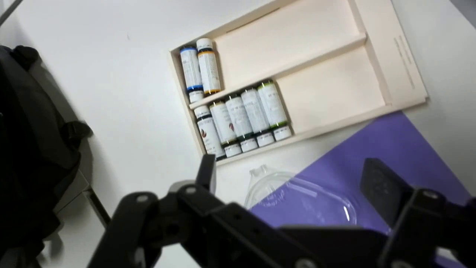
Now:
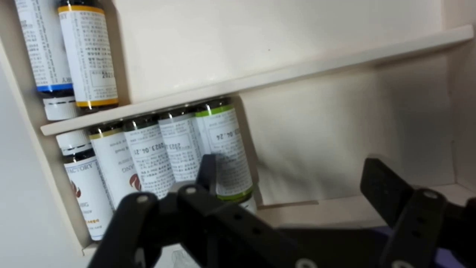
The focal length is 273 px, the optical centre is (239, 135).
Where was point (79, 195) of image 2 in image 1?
[205, 135]
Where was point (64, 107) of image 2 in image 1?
[198, 95]
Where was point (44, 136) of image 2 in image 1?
[190, 109]
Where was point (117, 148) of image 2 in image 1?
[223, 110]
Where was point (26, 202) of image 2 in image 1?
[171, 154]
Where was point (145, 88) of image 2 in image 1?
[232, 84]
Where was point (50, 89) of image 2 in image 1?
[192, 88]
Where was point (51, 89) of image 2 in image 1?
[193, 88]
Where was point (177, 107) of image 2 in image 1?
[249, 86]
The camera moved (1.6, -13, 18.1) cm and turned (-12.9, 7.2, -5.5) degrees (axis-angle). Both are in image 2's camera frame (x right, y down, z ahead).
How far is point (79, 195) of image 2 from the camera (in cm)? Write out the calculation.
Match in image 1: (205, 135)
Lens distortion: small
Corrected for the turn = (205, 135) rotated by (12.9, -7.2, 5.5) degrees = (171, 67)
Disparity in y = 67 - 195 = -128 px
Pixels from centre = 67 - 135 = -68 px
Depth = (focal length * move down - pixels from centre * move ahead) / disparity = (273 * (-13) - (-68) * 18.1) / (-128) = (-3549 - (-1230.8)) / (-128) = -2318.2 / (-128) = 18.1 cm
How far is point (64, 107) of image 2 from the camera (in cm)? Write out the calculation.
Match in image 1: (198, 95)
Lens distortion: small
Corrected for the turn = (198, 95) rotated by (12.9, -7.2, 5.5) degrees = (166, 21)
Disparity in x = 166 - 64 = 102 px
Pixels from centre = 166 - 239 = -73 px
Depth = (focal length * move right - pixels from centre * move ahead) / disparity = (273 * 1.6 - (-73) * 18.1) / 102 = (436.8 - (-1321.3)) / 102 = 1758.1 / 102 = 17.2 cm
